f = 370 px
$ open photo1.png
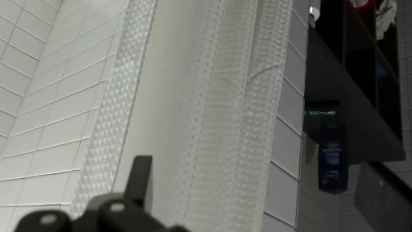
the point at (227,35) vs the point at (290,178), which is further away point at (290,178)
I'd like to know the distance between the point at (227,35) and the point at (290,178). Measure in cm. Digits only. 28.8
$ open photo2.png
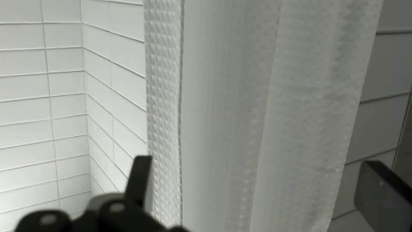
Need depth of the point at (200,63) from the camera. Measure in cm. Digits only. 30.4
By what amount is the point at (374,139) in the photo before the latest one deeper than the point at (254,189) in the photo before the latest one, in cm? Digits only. 131.6
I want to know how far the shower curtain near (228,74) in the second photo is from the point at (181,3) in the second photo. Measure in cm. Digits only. 6.6
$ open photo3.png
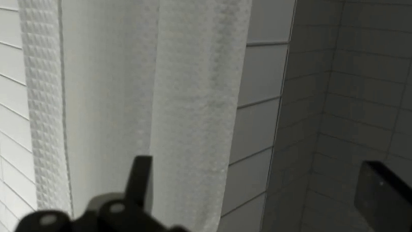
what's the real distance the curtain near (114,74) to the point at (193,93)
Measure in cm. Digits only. 9.9
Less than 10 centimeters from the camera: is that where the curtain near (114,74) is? no
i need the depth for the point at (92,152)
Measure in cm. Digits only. 31.5
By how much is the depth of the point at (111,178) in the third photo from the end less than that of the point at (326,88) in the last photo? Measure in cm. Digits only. 92.3
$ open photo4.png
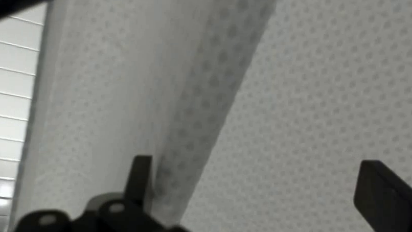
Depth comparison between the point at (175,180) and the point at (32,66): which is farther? point at (32,66)
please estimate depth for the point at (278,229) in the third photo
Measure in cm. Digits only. 129.5
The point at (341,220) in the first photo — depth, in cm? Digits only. 219.7
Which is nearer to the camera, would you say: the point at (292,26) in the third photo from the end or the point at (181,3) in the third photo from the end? point at (181,3) in the third photo from the end
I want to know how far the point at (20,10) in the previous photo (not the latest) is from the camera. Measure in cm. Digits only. 31.7
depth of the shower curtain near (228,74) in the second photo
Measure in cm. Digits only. 29.8
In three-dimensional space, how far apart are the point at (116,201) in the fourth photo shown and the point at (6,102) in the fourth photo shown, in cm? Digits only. 112.2
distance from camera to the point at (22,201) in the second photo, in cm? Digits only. 120.7
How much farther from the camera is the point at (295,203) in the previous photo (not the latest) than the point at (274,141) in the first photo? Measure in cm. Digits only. 70.4
